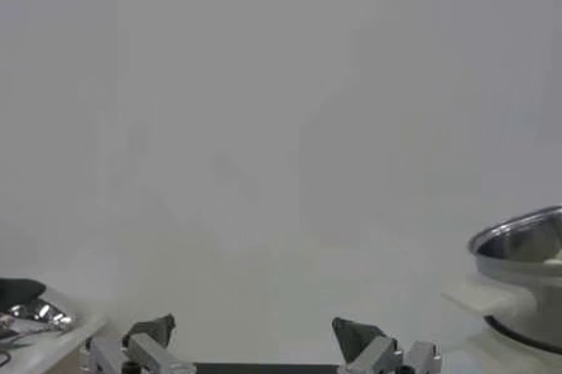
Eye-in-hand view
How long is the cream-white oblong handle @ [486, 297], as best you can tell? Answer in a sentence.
The longest side of the cream-white oblong handle @ [486, 297] is approximately 72 mm.
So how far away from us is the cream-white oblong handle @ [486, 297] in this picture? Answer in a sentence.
The range from the camera to the cream-white oblong handle @ [486, 297] is 356 mm.
